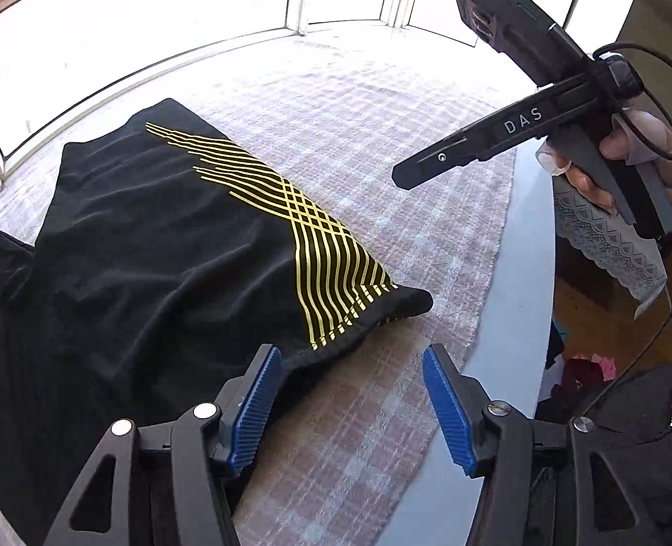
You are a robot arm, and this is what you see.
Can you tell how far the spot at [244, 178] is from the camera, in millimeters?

approx. 260 mm

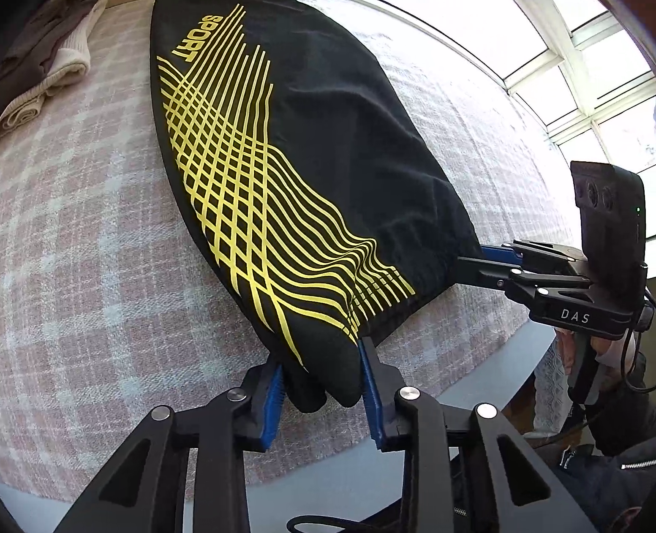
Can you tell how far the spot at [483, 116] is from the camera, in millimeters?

approx. 369 mm

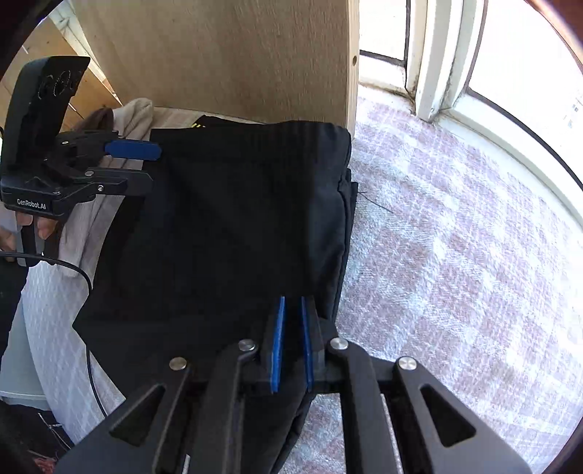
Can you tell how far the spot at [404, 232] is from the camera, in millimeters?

approx. 135 mm

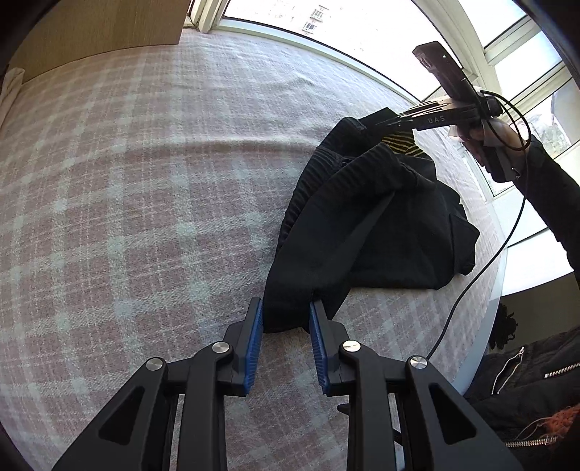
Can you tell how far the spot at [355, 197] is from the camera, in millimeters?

approx. 156 mm

